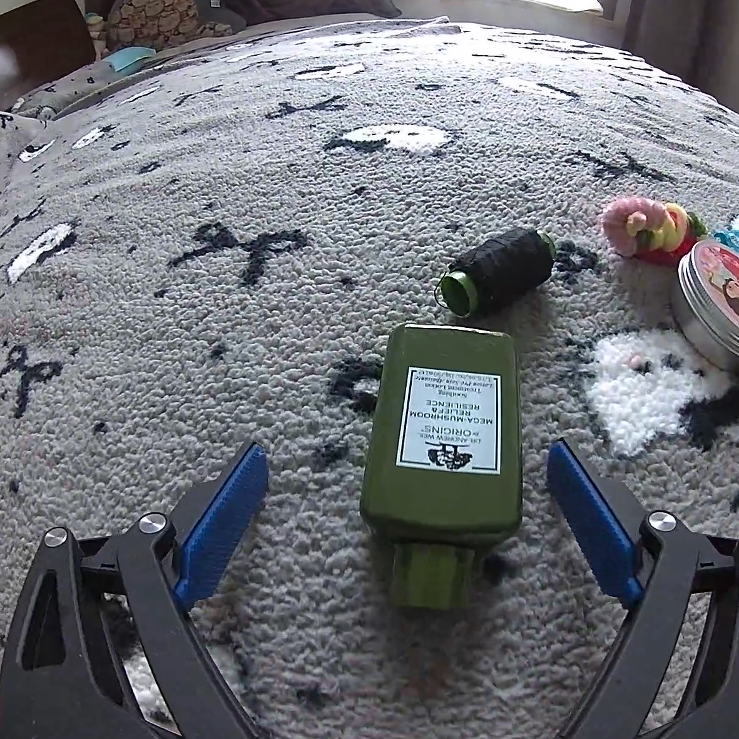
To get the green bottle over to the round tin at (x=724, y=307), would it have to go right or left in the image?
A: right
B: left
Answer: A: right
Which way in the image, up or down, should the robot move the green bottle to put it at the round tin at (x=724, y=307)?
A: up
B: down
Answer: A: up
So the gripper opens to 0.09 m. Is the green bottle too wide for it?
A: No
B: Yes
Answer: A: No
